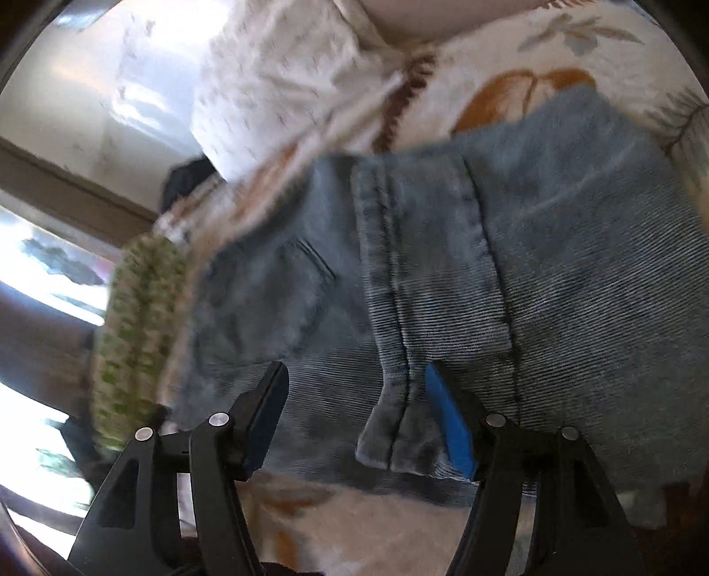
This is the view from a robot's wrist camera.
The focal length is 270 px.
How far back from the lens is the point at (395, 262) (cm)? Looks like 13.0 cm.
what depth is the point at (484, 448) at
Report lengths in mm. Roughly 61 mm.
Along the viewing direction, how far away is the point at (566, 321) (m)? 0.080 m or so.
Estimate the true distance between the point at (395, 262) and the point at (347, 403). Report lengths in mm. The distance is about 76 mm.
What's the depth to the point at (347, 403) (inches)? 5.3 in or so.
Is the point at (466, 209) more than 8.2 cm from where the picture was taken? Yes.
